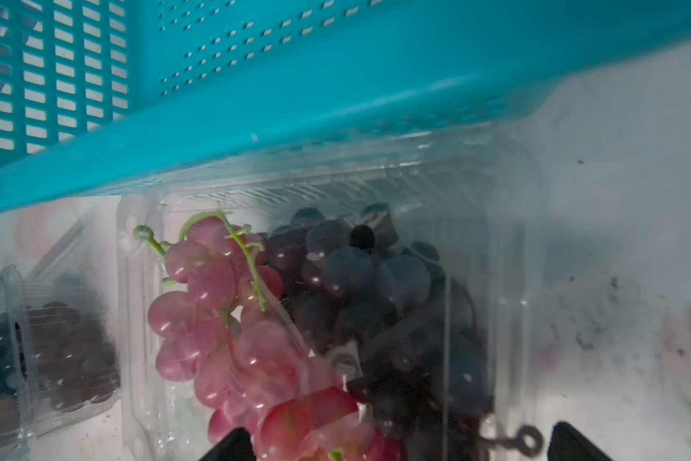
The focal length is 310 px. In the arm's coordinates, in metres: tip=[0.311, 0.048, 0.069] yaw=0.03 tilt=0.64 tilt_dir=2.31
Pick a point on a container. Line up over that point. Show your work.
Container: at (37, 358)
Where the gripper would land: (446, 373)
Error right in the picture ≈ -0.323 m
Error up in the picture ≈ -0.021 m, after correcting for the viewing angle (in raw pixels, the point is above the landing spot)
Picture right, in the arm's axes = (cos(yaw), sin(yaw)) = (cos(0.03), sin(0.03)) = (1.000, 0.030)
Picture up, in the arm's axes = (-sin(yaw), cos(yaw)) = (-0.030, 1.000)
Move = error right × picture right + error up × picture up = -0.323 × (1.000, 0.030) + (-0.021) × (-0.030, 1.000) = (-0.322, -0.031) m
New position = tip + move = (0.311, 0.048) + (-0.322, -0.031) = (-0.011, 0.017) m
Length of the move = √((-0.322)² + (-0.031)²) = 0.323 m
Lined up before moving (within 0.02 m)? 0.323 ≥ 0.02, so no
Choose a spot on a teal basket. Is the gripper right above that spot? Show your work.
Teal basket: at (131, 81)
Where the gripper would land: (446, 373)
Error right in the picture ≈ -0.239 m
Error up in the picture ≈ 0.179 m
Picture right, in the arm's axes = (cos(yaw), sin(yaw)) = (cos(0.03), sin(0.03)) = (1.000, 0.030)
Picture up, in the arm's axes = (-sin(yaw), cos(yaw)) = (-0.030, 1.000)
Move = error right × picture right + error up × picture up = -0.239 × (1.000, 0.030) + 0.179 × (-0.030, 1.000) = (-0.244, 0.172) m
New position = tip + move = (0.311, 0.048) + (-0.244, 0.172) = (0.067, 0.220) m
Length of the move = √((-0.244)² + 0.172²) = 0.299 m
Lined up (within 0.02 m)? 0.299 ≥ 0.02, so no
